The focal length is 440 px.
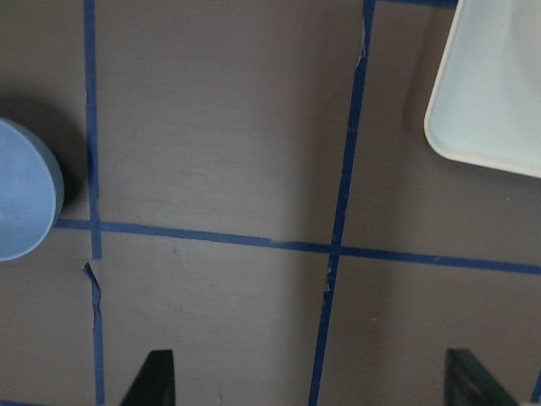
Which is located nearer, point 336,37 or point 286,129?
point 336,37

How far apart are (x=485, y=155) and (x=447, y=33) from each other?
11.5 centimetres

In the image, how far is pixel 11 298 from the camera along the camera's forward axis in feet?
1.55

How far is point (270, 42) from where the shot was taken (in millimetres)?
387

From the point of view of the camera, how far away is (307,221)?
43.5 centimetres

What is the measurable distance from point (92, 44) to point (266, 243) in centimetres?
24.2

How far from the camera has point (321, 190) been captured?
0.42 m

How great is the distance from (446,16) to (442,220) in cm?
18.3

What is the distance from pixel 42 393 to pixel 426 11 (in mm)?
561

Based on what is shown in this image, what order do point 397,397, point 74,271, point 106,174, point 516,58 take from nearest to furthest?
point 516,58, point 106,174, point 74,271, point 397,397

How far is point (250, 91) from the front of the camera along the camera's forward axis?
40.0 centimetres

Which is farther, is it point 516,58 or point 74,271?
point 74,271

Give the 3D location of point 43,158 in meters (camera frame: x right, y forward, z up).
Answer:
(-0.188, 0.369, 0.037)

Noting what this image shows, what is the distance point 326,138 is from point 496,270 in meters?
0.21

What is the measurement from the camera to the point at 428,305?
456mm

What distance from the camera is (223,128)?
41.1cm

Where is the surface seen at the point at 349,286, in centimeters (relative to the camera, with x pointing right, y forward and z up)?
(8.1, 45.3, -8.5)

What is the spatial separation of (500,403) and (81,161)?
405mm

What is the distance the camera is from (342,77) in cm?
39.3

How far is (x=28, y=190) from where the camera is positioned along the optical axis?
0.43 m

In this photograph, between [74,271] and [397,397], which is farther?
[397,397]

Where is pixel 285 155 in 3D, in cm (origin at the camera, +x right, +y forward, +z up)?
(1.4, 41.6, 4.5)

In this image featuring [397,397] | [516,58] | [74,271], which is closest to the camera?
[516,58]
